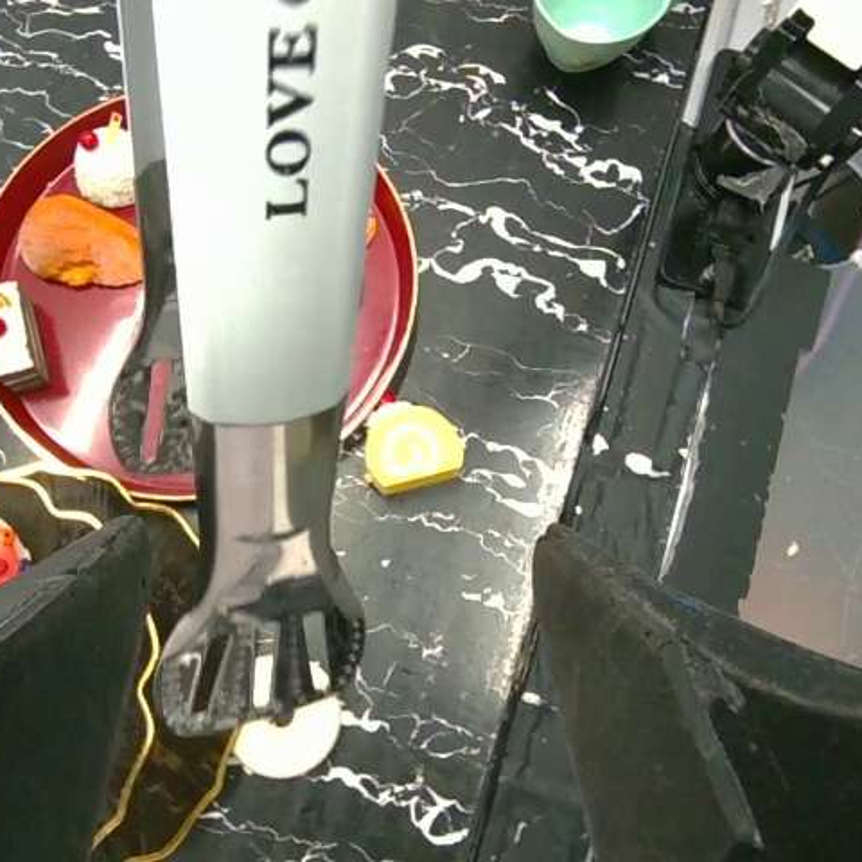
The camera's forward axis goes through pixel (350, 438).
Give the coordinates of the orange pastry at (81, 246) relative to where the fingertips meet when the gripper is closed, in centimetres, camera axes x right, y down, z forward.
(-18.1, -14.8, 37.8)
